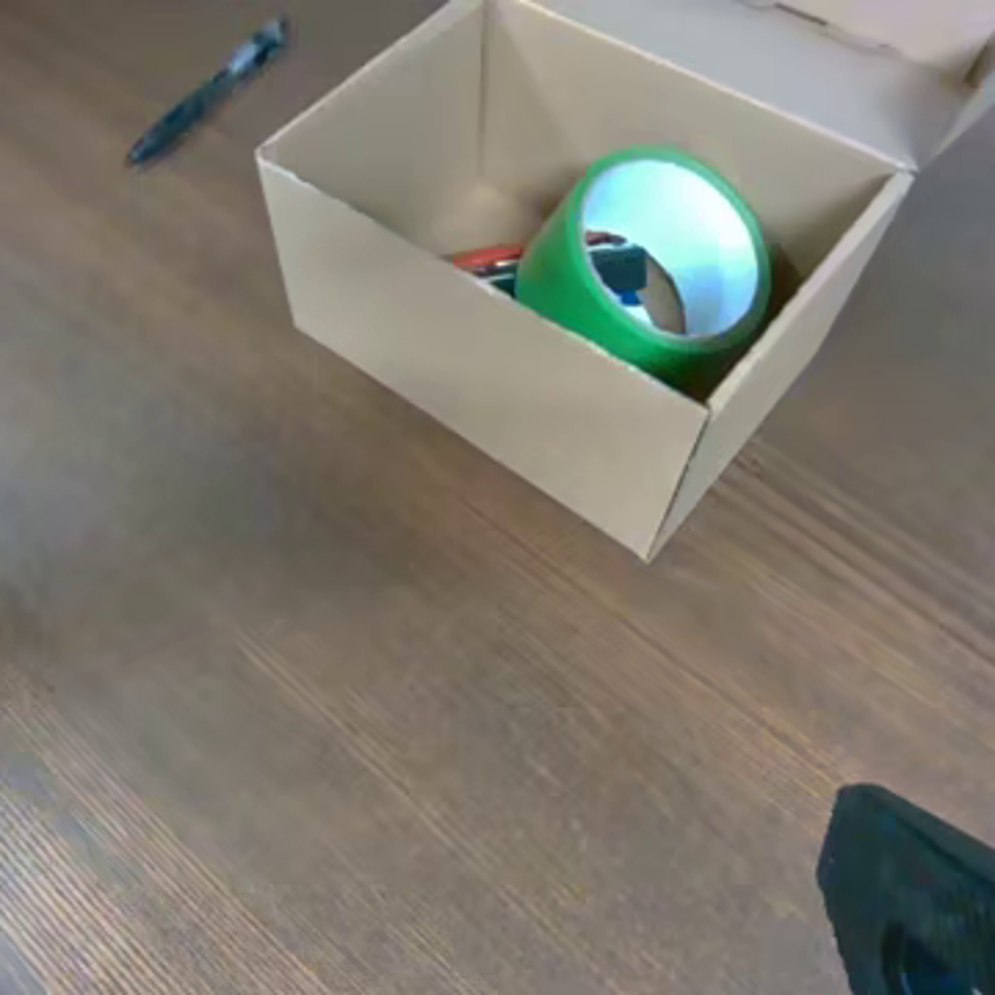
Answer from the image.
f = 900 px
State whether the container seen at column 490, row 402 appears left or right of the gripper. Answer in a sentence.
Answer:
Measured against the claw, the container seen at column 490, row 402 lies right.
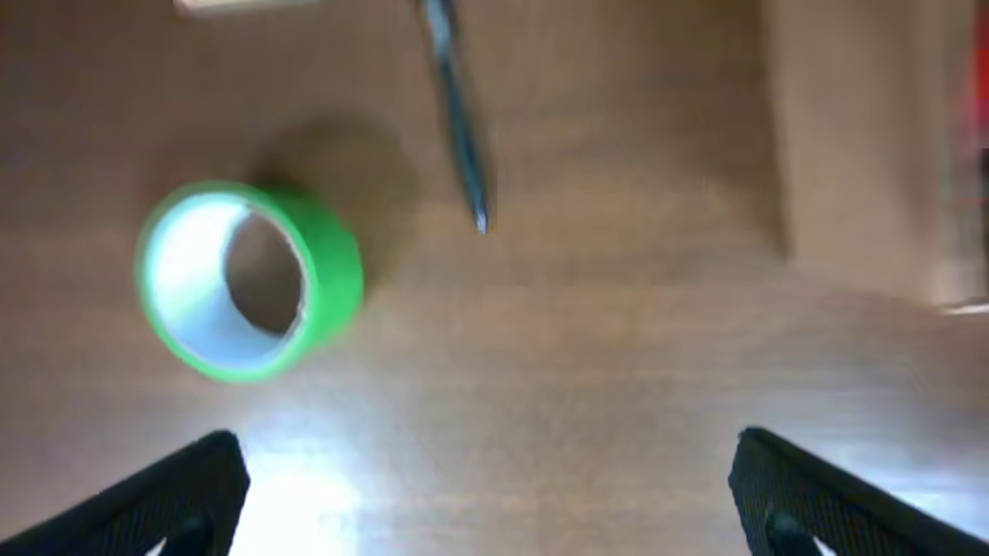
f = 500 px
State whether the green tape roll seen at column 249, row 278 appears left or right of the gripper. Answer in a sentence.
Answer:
Measured against the claw, the green tape roll seen at column 249, row 278 lies left.
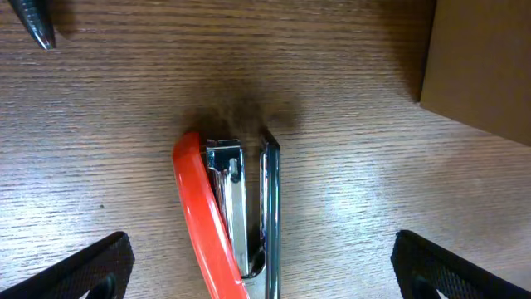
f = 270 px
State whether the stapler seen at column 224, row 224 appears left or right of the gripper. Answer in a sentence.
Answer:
Measured against the claw, the stapler seen at column 224, row 224 lies left.
